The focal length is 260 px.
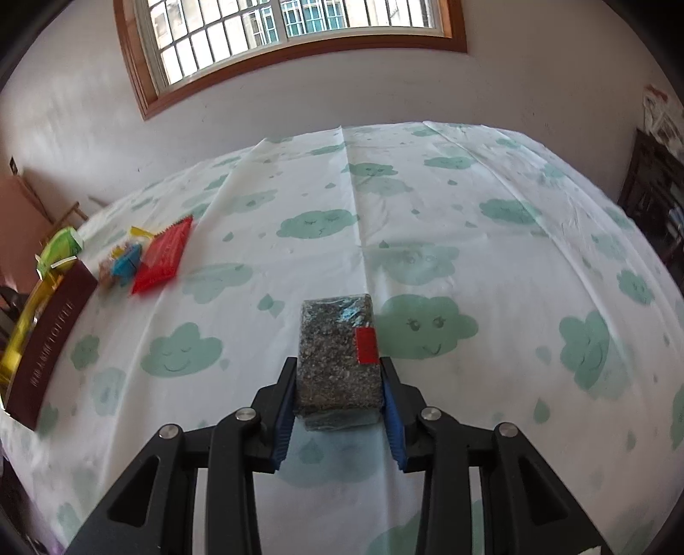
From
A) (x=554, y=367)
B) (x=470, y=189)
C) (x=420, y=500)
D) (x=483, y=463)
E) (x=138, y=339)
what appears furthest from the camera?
(x=470, y=189)

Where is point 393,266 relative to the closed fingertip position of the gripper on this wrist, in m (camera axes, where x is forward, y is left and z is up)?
(0.046, -0.037, 0.056)

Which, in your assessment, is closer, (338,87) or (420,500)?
(420,500)

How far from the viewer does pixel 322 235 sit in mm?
210

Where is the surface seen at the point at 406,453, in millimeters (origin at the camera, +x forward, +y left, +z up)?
(67, -21, -48)

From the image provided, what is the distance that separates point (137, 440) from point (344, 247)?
0.204m

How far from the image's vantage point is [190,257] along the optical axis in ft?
0.739

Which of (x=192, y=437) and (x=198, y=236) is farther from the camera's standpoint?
(x=198, y=236)

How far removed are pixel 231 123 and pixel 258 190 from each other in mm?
989

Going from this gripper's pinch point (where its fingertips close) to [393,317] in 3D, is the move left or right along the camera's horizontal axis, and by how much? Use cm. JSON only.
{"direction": "right", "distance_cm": 3.2}

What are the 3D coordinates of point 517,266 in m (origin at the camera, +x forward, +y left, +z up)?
(0.158, -0.131, 0.021)

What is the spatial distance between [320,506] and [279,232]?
0.206 meters

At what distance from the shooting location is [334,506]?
0.289 feet

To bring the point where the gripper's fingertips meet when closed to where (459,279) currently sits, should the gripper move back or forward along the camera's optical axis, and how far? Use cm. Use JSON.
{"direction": "forward", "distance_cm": 3.0}

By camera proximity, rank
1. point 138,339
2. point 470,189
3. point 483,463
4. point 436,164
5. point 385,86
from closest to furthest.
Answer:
1. point 483,463
2. point 138,339
3. point 470,189
4. point 436,164
5. point 385,86

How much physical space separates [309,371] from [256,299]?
8.5 centimetres

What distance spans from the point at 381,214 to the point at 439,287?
92mm

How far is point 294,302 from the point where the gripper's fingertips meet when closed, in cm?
5.9

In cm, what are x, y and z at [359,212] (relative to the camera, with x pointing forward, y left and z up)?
(22.5, -2.0, 7.3)

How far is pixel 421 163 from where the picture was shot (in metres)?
0.286

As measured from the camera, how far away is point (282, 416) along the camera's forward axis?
82 mm

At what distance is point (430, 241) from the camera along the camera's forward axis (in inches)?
7.36

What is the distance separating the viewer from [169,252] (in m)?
0.218

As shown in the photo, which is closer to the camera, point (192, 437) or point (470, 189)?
point (192, 437)

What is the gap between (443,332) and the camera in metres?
0.137

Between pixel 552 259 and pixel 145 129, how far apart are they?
1.599 m

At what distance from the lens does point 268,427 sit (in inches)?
2.94
